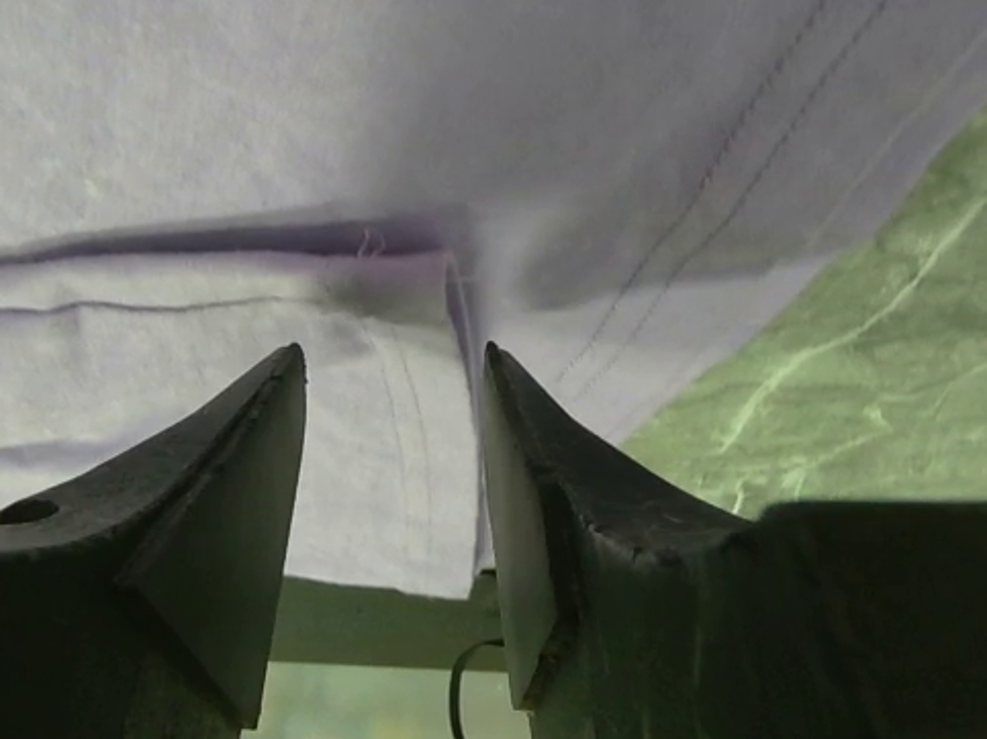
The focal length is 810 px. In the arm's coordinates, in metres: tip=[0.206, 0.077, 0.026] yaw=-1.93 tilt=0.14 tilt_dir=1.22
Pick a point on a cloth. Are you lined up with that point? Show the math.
Cloth: pixel (636, 41)
Going straight down, the gripper lands at: (400, 316)
Offset right in the image: about 0.034 m
Offset up in the image: about 0.061 m
Image right, in the arm's axes = (cos(yaw), sin(yaw)) = (cos(-1.93), sin(-1.93)) = (-0.352, -0.936)
Image up, in the arm's axes = (-sin(yaw), cos(yaw)) = (0.936, -0.352)
Move = offset right * image right + offset up * image up = 0.034 * (-0.352, -0.936) + 0.061 * (0.936, -0.352) = (0.045, -0.053) m
Target = tip + move = (0.206, 0.077) + (0.045, -0.053) = (0.251, 0.024) m
Length of the move = sqrt(0.045^2 + (-0.053)^2) = 0.070 m
Lined up (within 0.02 m)? 0.070 >= 0.02, so no
